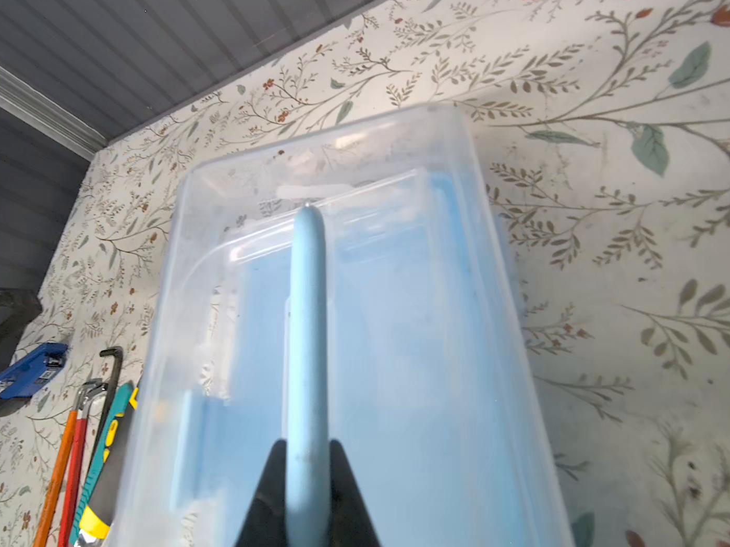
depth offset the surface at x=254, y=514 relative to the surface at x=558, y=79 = -0.21 metres.
